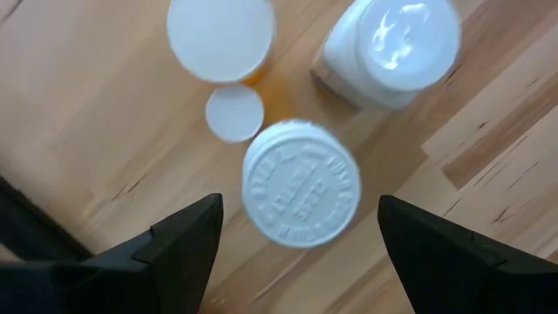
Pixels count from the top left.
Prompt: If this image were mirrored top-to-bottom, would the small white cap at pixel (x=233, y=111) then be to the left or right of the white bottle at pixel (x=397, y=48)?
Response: left

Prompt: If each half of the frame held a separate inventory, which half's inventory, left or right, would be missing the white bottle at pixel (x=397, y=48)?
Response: left

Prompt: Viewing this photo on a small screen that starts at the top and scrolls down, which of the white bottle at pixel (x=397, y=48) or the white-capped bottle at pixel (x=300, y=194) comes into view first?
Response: the white bottle

